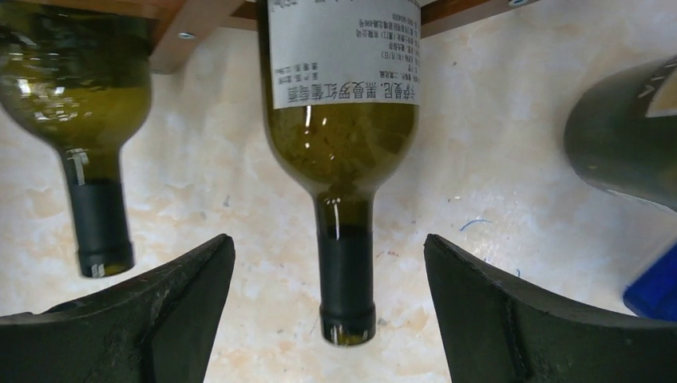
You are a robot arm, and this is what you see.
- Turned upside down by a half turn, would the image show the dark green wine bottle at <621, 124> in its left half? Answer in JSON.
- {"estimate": "yes"}
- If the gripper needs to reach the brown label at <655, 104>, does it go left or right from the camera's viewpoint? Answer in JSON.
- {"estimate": "right"}
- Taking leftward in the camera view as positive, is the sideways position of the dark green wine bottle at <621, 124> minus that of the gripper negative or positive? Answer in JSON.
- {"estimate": "negative"}
